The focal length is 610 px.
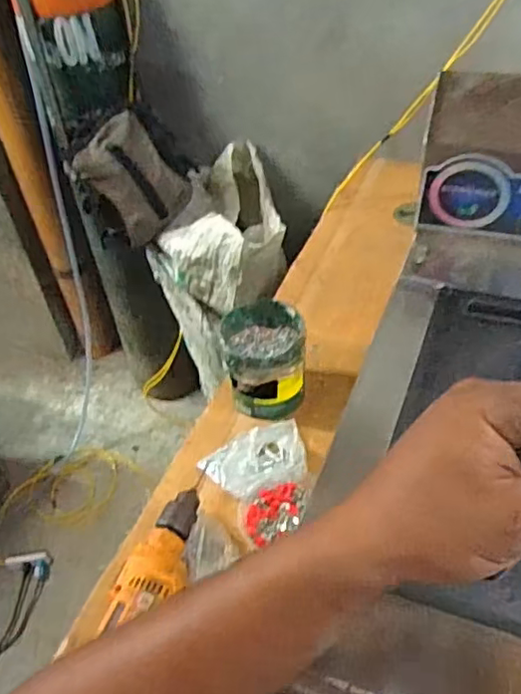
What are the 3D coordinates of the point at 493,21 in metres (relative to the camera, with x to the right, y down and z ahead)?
(0.393, -0.548, 1.031)

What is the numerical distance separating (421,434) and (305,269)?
85.9 centimetres

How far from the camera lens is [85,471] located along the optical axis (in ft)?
5.956

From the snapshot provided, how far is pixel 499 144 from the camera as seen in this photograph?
0.527 m

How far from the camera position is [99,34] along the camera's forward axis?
1257 millimetres

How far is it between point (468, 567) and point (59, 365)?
6.631ft

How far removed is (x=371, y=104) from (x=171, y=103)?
47.1 centimetres

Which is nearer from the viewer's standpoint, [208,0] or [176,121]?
[208,0]

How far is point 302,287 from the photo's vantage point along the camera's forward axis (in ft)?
3.465

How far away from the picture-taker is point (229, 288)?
4.355ft

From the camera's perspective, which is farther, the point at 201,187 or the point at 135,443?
the point at 135,443

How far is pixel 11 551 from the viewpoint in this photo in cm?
163.5

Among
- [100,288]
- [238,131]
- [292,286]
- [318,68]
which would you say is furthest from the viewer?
[100,288]

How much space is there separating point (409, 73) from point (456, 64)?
161 mm

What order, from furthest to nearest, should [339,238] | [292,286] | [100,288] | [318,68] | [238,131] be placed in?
[100,288], [238,131], [318,68], [339,238], [292,286]

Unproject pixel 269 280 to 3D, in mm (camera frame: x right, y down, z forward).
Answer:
(19, -142, 1298)

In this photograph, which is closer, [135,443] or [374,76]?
[374,76]

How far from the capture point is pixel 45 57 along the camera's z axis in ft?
4.075

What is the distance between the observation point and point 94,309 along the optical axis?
5.964ft

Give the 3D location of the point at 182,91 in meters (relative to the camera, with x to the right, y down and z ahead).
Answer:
(-0.181, -0.596, 1.429)

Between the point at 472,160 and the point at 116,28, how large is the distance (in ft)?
3.304

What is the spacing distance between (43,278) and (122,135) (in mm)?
788

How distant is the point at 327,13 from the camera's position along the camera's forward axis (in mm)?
1221
